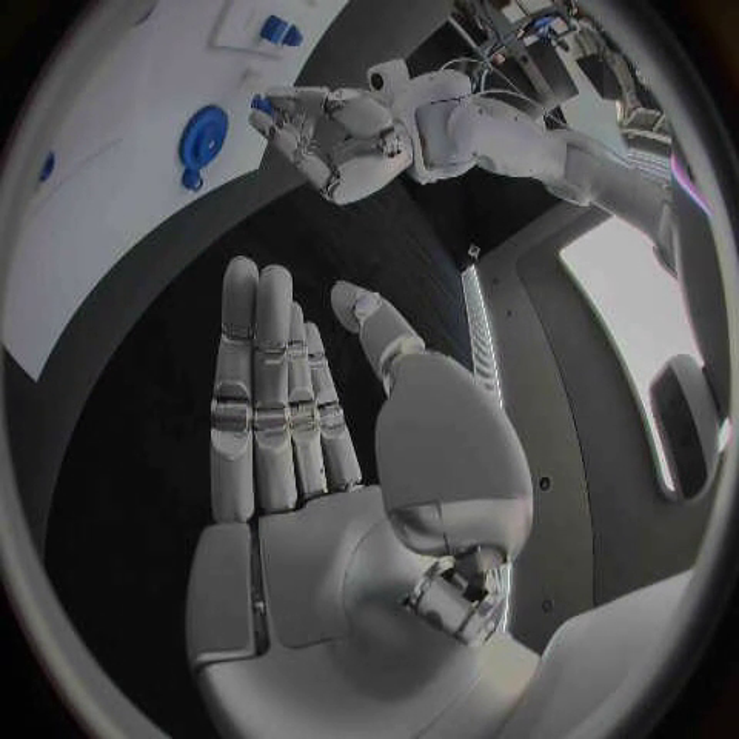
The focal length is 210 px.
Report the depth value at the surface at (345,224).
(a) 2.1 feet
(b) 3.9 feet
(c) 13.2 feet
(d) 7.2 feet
b
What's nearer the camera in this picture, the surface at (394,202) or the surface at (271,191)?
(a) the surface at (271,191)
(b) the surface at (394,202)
a
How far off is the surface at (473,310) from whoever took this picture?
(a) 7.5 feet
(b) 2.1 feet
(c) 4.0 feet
a
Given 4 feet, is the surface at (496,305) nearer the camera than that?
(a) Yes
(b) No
b
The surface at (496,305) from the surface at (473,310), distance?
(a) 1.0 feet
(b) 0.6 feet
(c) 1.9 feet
a
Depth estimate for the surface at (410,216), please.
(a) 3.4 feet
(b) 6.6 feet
b
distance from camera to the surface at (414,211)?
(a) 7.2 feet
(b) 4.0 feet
a
